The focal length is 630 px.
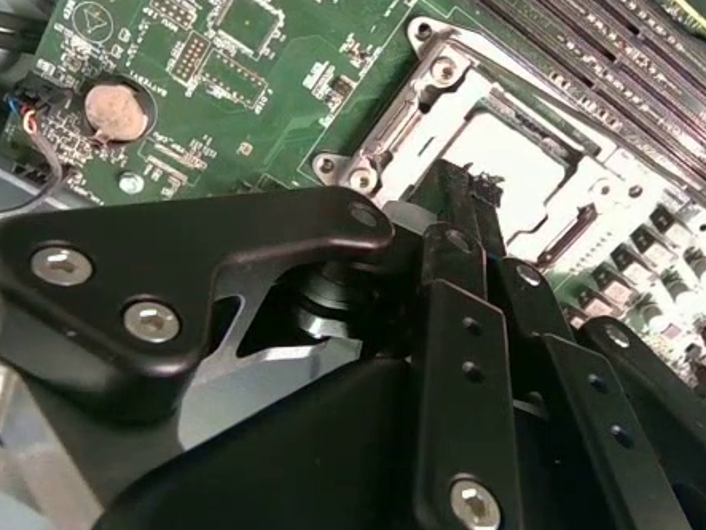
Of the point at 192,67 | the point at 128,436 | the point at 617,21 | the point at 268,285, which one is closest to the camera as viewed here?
the point at 128,436

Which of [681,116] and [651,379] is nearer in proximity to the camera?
[651,379]

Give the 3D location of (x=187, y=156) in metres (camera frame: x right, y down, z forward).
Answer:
(-0.057, -0.038, 0.222)

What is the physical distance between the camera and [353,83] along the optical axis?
0.665 feet

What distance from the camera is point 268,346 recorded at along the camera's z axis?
0.108 m

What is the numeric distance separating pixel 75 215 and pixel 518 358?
2.73 inches

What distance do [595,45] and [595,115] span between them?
24mm

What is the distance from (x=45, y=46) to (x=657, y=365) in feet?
0.657

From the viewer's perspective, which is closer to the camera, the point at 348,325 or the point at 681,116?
the point at 348,325

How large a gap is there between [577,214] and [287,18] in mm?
118

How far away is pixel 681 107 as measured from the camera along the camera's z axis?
0.193 meters

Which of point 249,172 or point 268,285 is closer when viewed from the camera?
point 268,285

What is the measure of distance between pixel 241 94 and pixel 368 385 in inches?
5.81

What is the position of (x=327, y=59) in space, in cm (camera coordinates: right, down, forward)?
(-0.8, -6.6, 19.9)

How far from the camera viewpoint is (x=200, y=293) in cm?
8.1

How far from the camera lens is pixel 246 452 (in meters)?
0.070

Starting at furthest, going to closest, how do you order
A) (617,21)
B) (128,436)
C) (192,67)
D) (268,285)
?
1. (192,67)
2. (617,21)
3. (268,285)
4. (128,436)

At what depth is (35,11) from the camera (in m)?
0.214

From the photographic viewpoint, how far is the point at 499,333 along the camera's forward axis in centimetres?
9.5

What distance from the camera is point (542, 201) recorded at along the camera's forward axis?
21.1 cm

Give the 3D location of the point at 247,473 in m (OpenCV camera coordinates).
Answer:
(-0.011, 0.022, 0.068)

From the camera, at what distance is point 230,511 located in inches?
2.50

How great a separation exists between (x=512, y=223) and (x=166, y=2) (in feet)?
0.435
